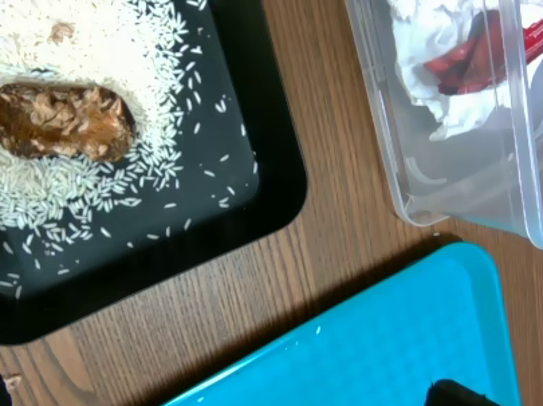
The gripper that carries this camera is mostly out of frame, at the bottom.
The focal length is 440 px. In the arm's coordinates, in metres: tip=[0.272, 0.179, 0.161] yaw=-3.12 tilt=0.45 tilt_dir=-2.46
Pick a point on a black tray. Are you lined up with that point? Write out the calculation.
Black tray: at (119, 269)
Where the gripper would land: (113, 250)
Error right in the picture ≈ 0.003 m
Error up in the picture ≈ -0.011 m
Picture right, in the arm's axes = (cos(yaw), sin(yaw)) = (cos(-3.12), sin(-3.12)) = (-1.000, -0.022)
Picture up, in the arm's axes = (-sin(yaw), cos(yaw)) = (0.022, -1.000)
Move = error right × picture right + error up × picture up = 0.003 × (-1.000, -0.022) + (-0.011) × (0.022, -1.000) = (-0.003, 0.011) m
Goal = tip + move = (0.272, 0.179) + (-0.003, 0.011) = (0.269, 0.190) m
Length of the move = √((-0.003)² + 0.011²) = 0.011 m
Lined up (within 0.02 m)? 0.011 < 0.02, so yes
